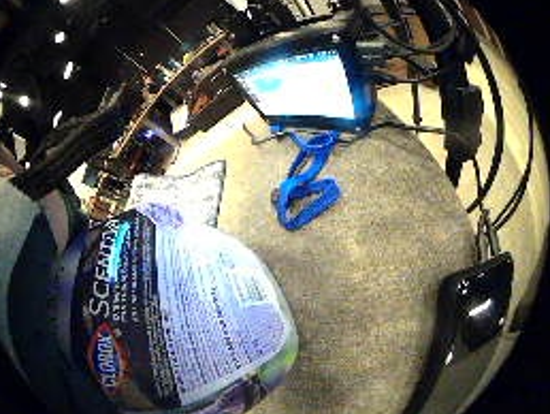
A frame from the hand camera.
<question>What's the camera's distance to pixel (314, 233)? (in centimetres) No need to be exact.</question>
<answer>Depth: 13 centimeters.</answer>
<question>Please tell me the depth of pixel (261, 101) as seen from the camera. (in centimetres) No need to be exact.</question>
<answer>Approximately 16 centimeters.</answer>
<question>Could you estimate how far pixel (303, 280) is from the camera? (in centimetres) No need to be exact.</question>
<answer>Estimated at 12 centimeters.</answer>
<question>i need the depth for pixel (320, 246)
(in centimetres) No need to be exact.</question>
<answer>It's 12 centimeters away.</answer>
